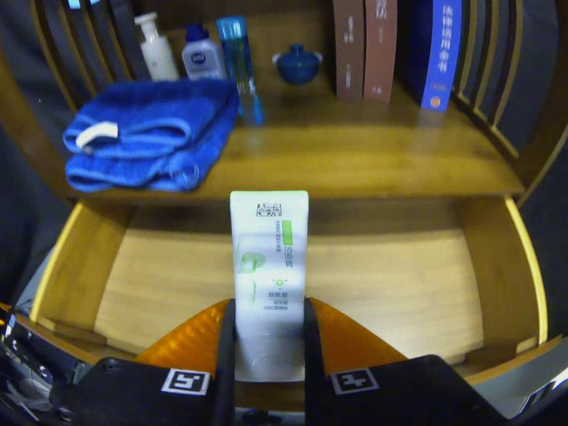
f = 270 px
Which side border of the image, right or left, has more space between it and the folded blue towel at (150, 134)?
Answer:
Right.
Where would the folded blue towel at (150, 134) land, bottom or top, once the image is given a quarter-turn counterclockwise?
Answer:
Bottom.
